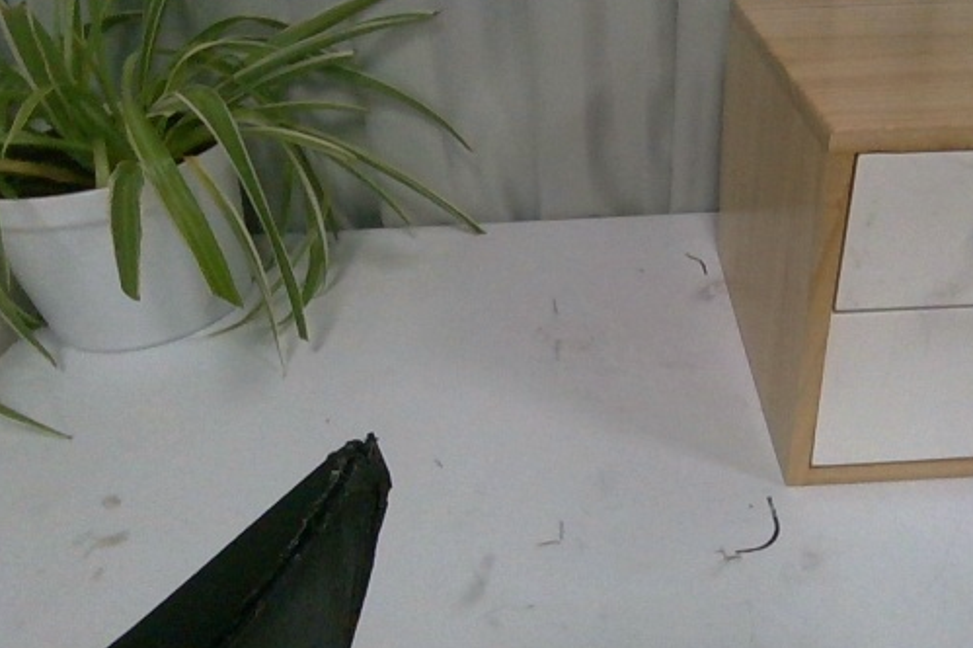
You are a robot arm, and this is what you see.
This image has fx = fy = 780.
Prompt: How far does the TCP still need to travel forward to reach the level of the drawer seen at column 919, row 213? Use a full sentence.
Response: Along where the gripper points, the separation between its tips and the drawer seen at column 919, row 213 is 8.7 in.

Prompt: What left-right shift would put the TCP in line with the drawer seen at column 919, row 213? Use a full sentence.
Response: To line the gripper up with the drawer seen at column 919, row 213, it needs to move 5.0 in to the right.

